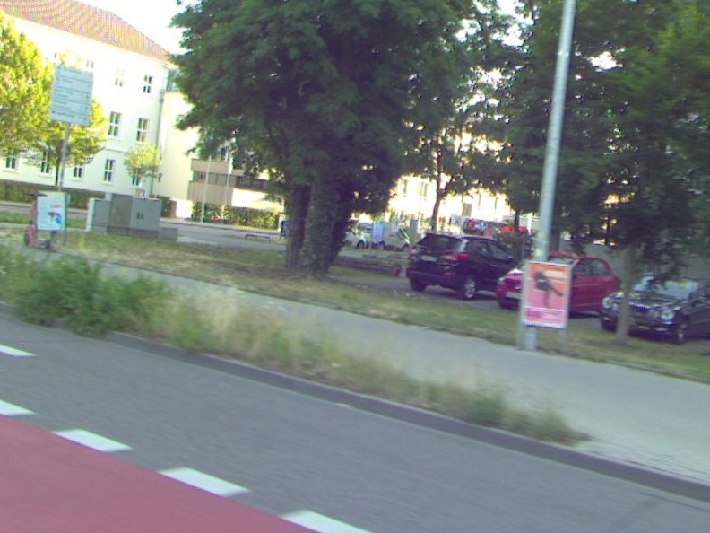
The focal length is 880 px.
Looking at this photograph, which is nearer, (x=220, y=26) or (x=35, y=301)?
(x=35, y=301)

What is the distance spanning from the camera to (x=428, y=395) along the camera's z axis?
845cm

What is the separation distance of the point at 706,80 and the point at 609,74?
234cm

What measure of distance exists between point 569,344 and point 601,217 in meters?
2.22

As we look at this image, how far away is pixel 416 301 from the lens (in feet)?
66.2

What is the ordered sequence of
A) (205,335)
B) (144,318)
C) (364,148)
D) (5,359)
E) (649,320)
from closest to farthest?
(5,359) < (205,335) < (144,318) < (649,320) < (364,148)

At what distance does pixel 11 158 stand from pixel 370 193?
40955 mm

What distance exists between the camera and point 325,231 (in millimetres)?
21959

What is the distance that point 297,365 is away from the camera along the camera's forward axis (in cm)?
923

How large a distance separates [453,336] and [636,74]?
4.93m

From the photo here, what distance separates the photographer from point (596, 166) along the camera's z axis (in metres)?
13.6

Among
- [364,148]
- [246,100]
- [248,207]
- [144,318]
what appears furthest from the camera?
[248,207]

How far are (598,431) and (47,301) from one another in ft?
22.7

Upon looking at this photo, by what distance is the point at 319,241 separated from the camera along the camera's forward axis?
21.9 meters

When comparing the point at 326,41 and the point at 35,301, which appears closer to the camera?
the point at 35,301

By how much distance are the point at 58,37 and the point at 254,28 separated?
62239 mm

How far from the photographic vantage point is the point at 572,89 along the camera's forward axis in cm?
1400

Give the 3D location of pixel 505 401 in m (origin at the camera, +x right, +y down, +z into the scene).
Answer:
(1.33, 1.15, 7.75)

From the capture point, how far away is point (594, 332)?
59.1ft

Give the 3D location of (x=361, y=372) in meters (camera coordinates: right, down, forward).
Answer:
(0.08, 1.01, 8.82)

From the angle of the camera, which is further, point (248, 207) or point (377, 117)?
point (248, 207)

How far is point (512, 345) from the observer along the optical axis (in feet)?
42.2

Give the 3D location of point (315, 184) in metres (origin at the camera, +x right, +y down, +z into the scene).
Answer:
(-0.95, -1.96, 21.86)
